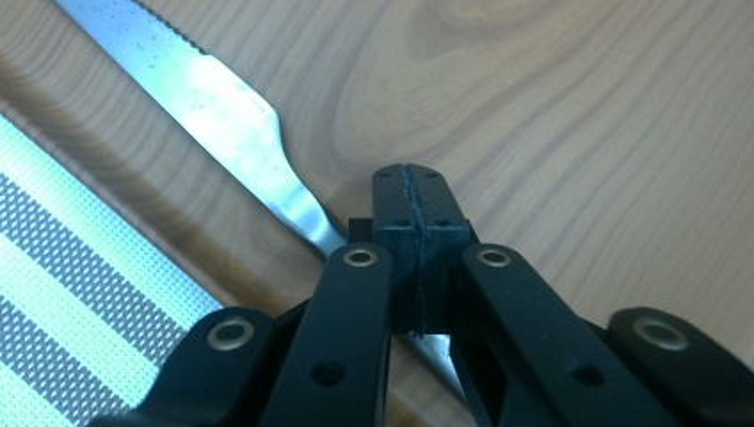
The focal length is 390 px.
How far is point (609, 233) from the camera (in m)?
0.121
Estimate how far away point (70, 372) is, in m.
0.100
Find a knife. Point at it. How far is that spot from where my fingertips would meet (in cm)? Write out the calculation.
Where the fingertips would meet: pixel (394, 196), depth ≈ 10.8 cm
Knife: pixel (212, 104), depth ≈ 11.0 cm
Forward = object depth - fingertip depth = 11.0 - 10.8 = 0.2 cm
Right of the fingertips ≈ -5.2 cm
Down from the fingertips ≈ -2.7 cm
Straight-line distance = sqrt(forward^2 + right^2 + down^2) = sqrt(0.2^2 + (-5.2)^2 + (-2.7)^2) = 5.9 cm
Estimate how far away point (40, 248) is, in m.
0.103
